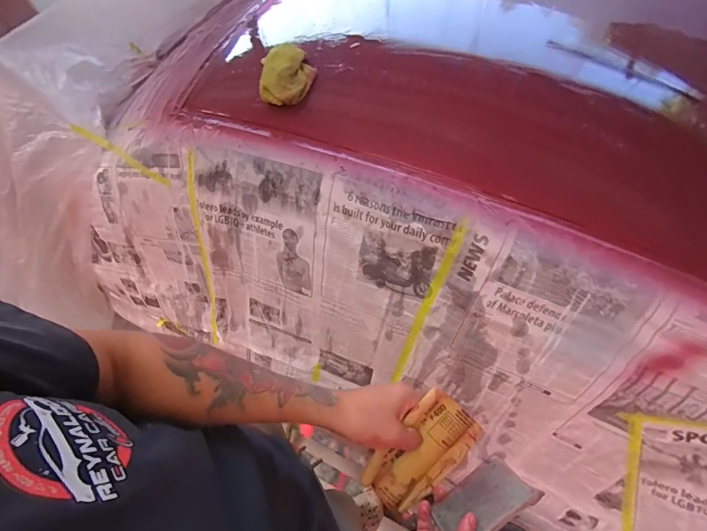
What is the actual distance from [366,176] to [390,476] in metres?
0.462

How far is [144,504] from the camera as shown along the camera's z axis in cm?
20.6

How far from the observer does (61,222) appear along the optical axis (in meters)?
1.060

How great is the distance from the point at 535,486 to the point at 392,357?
43.7 cm

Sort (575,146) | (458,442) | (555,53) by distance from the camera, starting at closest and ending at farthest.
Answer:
1. (458,442)
2. (575,146)
3. (555,53)

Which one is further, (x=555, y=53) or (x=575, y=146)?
(x=555, y=53)

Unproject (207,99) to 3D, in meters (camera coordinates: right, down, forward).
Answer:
(-0.417, -0.472, 1.040)

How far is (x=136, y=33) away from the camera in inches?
41.21

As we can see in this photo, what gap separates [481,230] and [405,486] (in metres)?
0.389

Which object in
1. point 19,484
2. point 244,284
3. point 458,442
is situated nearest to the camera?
point 19,484

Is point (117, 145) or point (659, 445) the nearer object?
point (659, 445)

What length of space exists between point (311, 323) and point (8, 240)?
0.958 meters

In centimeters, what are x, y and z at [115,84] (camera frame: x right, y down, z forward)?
(-66.0, -50.2, 101.5)

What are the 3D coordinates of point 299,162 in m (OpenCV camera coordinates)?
(-0.101, -0.193, 0.688)

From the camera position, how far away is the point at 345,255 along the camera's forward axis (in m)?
0.708

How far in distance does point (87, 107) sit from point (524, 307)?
3.630ft

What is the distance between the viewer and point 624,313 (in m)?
0.560

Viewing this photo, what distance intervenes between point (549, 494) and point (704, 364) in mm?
455

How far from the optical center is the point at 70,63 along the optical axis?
0.923m

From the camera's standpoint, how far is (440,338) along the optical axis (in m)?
0.702

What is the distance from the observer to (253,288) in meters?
0.873

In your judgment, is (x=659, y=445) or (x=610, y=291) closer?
(x=610, y=291)

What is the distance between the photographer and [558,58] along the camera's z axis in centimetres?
207.2
